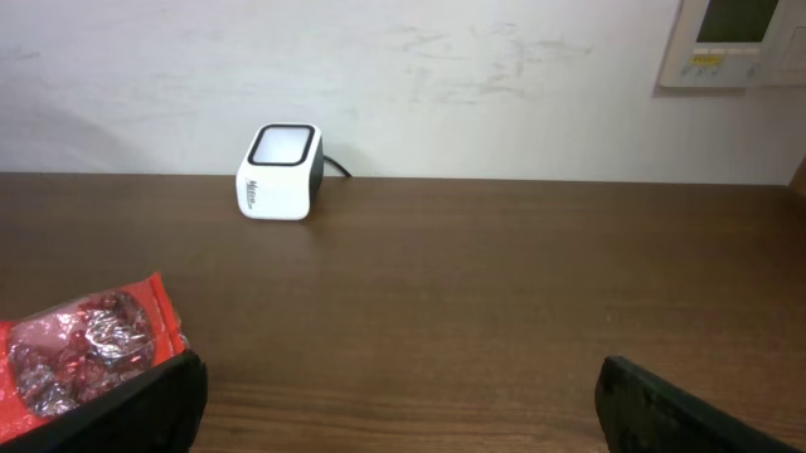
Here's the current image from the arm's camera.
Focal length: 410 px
> Along the camera's axes (x right, y down, z forward), how many centimeters is the white barcode scanner from the gripper's fingertips in x, in y, and in z? Make each value positive if it lies on that axis's positive side of the fingertips.
(-14.3, -8.8, 39.1)
